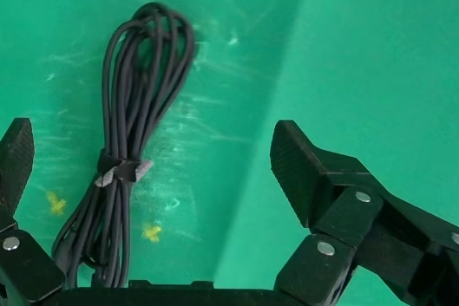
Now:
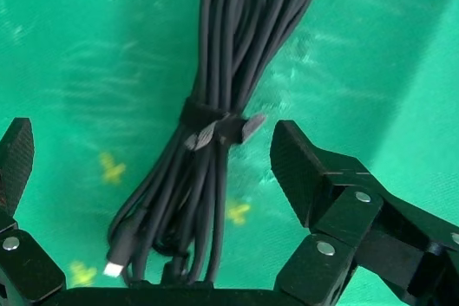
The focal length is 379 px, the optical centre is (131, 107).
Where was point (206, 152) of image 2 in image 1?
[112, 188]
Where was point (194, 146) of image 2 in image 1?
[101, 184]
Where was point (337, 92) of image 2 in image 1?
[214, 138]
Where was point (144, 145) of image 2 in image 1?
[78, 184]
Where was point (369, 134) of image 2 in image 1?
[241, 168]
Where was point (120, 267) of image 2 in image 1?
hidden
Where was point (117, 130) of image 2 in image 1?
[57, 173]
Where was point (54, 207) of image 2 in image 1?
hidden
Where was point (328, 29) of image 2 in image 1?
[202, 93]
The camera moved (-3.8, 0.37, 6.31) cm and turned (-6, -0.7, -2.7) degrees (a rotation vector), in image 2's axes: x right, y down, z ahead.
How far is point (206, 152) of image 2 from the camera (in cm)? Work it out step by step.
In image 1: (112, 188)
Lens distortion: small
Without the rotation = (112, 188) rotated by (6, 0.7, 2.7) degrees = (114, 146)
Parallax in x = 114 - 206 = -92 px
Pixels from centre = 114 - 131 = -17 px
Depth = (focal length * move right - pixels from centre * move ahead) / parallax = (379 * (-3.8) - (-17) * 6.31) / (-92) = (-1440.2 - (-107.27)) / (-92) = -1332.93 / (-92) = 14.5 cm
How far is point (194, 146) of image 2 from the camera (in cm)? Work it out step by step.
In image 1: (101, 184)
Lens distortion: small
Without the rotation = (101, 184) rotated by (6, 0.7, 2.7) degrees = (103, 142)
Parallax in x = 103 - 194 = -91 px
Pixels from centre = 103 - 131 = -28 px
Depth = (focal length * move right - pixels from centre * move ahead) / parallax = (379 * (-3.8) - (-28) * 6.31) / (-91) = (-1440.2 - (-176.68)) / (-91) = -1263.52 / (-91) = 13.9 cm
